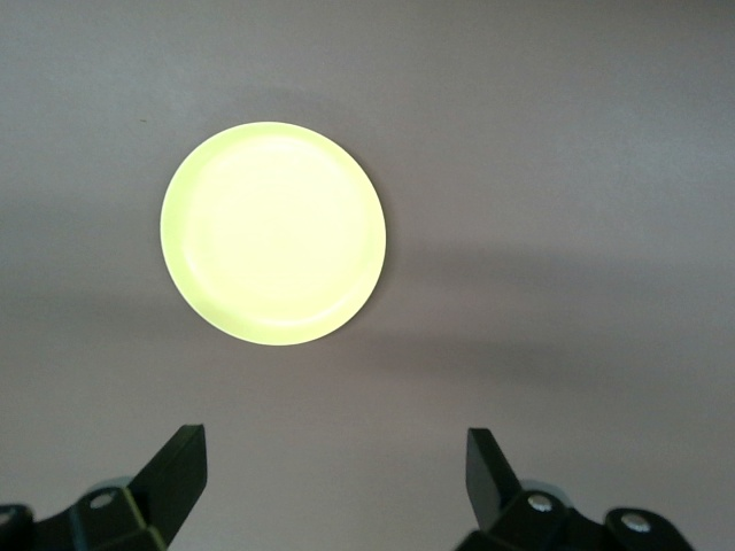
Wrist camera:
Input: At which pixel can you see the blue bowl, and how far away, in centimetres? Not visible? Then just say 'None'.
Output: None
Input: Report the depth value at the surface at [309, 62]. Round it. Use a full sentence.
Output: The photo places the surface at [309, 62] at a depth of 35 centimeters.
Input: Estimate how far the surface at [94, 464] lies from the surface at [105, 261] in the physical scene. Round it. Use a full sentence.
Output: The straight-line distance between the surface at [105, 261] and the surface at [94, 464] is 20 centimeters.
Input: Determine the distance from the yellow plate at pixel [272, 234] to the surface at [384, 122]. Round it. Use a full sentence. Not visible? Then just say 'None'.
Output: The distance separating the yellow plate at pixel [272, 234] and the surface at [384, 122] is roughly 13 centimeters.
